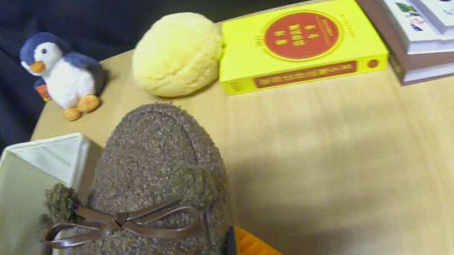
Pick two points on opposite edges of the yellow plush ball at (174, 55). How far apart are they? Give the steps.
Physical size ≈ 15.1 cm
Endpoints: (133, 55), (222, 55)
Size in pixels = 222 - 133 = 89 px
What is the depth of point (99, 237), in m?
0.112
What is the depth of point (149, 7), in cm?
67.7
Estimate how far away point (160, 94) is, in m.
0.484
